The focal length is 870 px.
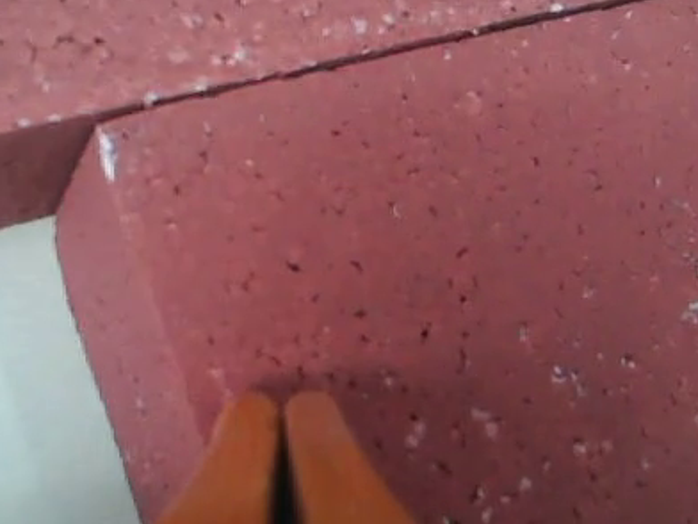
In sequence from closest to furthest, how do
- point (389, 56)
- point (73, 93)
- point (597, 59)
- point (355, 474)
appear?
point (355, 474)
point (73, 93)
point (389, 56)
point (597, 59)

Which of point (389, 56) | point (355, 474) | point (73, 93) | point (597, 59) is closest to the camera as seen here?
point (355, 474)

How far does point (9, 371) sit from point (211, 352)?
0.056 m

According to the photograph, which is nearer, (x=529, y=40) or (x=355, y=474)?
(x=355, y=474)

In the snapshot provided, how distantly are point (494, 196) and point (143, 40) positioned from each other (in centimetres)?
6.3

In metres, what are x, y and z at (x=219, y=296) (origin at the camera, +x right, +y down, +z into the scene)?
(-0.018, 0.005, 0.122)

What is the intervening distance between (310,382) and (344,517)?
41mm

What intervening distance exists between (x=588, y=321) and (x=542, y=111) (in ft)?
0.124

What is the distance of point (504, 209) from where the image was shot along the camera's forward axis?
0.149 metres

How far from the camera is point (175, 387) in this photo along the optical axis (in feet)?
0.394

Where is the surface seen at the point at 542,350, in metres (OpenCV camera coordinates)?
(0.031, 0.014, 0.146)

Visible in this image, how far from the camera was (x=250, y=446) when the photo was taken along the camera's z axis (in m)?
0.099

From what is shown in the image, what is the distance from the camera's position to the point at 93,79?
0.401 ft

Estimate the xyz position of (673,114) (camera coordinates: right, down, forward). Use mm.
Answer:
(62, -28, 175)

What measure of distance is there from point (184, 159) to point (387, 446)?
0.051m

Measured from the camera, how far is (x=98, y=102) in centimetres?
12.2

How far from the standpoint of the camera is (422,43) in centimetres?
15.3

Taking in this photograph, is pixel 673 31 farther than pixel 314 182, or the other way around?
pixel 673 31

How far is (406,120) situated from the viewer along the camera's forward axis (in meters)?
0.144

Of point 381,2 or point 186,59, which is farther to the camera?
point 381,2

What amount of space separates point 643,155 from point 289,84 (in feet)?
0.235

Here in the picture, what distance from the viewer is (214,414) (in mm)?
118

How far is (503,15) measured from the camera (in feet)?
0.532
